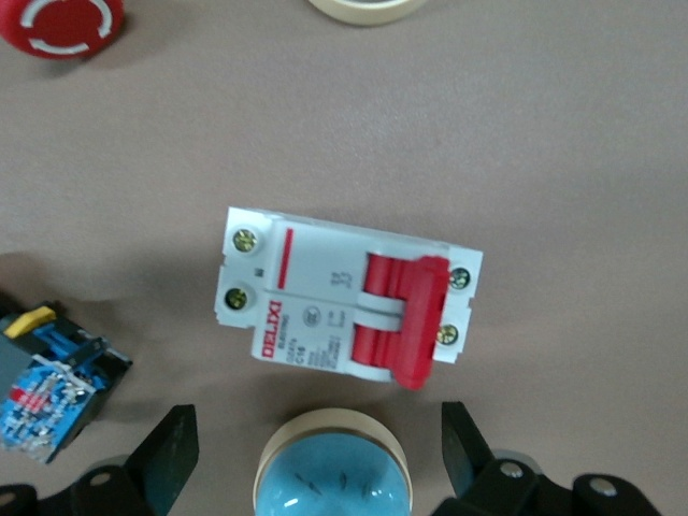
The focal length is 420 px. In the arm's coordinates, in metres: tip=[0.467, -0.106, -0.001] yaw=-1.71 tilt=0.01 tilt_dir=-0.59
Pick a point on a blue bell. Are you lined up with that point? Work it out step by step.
Blue bell: pixel (332, 478)
Going straight down, the gripper lands at: (320, 400)
Offset right in the image ≈ 0.006 m
Offset up in the image ≈ -0.014 m
Image right, in the arm's axes = (cos(yaw), sin(yaw)) = (cos(-1.71), sin(-1.71)) = (-0.139, -0.990)
Image up, in the arm's axes = (-sin(yaw), cos(yaw)) = (0.990, -0.139)
Move = offset right × image right + offset up × image up = 0.006 × (-0.139, -0.990) + (-0.014) × (0.990, -0.139) = (-0.015, -0.004) m
Goal = tip + move = (0.467, -0.106) + (-0.015, -0.004) = (0.452, -0.110) m
Length of the move = √((-0.015)² + (-0.004)²) = 0.016 m
Lined up (within 0.02 m)? 0.016 < 0.02, so yes
